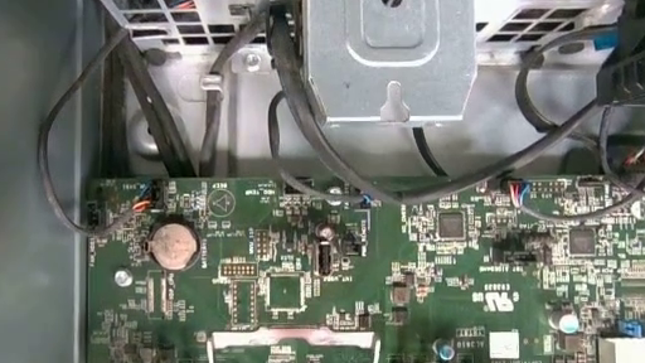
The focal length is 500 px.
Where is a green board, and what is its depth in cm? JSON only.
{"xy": [464, 272], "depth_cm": 22.0}
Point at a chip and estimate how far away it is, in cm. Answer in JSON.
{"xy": [450, 222], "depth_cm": 22.1}
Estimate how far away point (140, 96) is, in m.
0.233
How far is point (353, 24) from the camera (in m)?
0.143
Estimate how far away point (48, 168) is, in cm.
18.6
